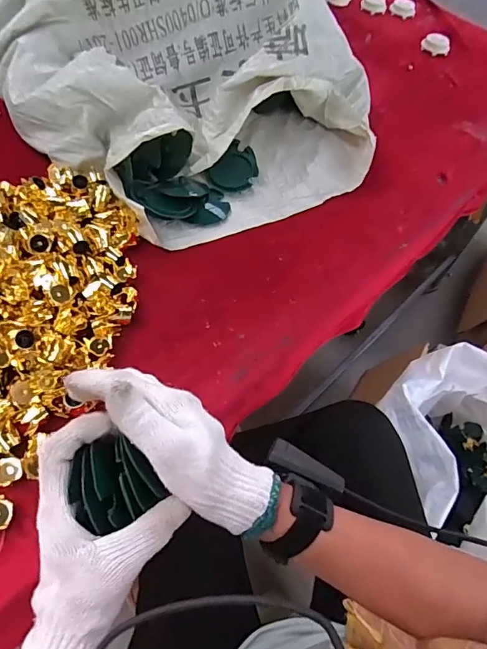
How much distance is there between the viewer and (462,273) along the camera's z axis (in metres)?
1.625

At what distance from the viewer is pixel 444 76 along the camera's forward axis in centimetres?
93.5

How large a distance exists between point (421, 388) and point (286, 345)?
0.329 metres

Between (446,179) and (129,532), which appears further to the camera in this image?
(446,179)

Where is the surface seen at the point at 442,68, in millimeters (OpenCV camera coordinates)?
(429, -551, 955)

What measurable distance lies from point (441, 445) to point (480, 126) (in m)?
0.611

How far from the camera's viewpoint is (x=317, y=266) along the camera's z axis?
1.921ft

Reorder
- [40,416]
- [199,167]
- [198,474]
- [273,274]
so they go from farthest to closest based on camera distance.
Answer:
[199,167]
[273,274]
[40,416]
[198,474]

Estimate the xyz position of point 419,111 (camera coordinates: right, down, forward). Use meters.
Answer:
(0.334, -0.403, 0.841)

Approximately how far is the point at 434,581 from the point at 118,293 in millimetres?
416

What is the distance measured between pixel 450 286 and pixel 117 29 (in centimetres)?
137.2

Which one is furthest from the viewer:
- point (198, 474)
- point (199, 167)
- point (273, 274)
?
point (199, 167)

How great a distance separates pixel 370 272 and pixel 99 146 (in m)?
0.416

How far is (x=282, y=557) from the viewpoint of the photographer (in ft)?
1.104

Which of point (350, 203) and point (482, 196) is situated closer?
point (350, 203)

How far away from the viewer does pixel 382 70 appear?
93.4 cm

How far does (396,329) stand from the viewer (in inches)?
57.47

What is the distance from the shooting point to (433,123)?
816 mm

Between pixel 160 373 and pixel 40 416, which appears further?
pixel 160 373

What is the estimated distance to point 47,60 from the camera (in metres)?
0.637

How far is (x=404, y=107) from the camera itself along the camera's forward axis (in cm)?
84.3

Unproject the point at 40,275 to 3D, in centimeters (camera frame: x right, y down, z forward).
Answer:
(-22.7, -5.5, 49.4)

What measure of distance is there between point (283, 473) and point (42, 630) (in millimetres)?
205
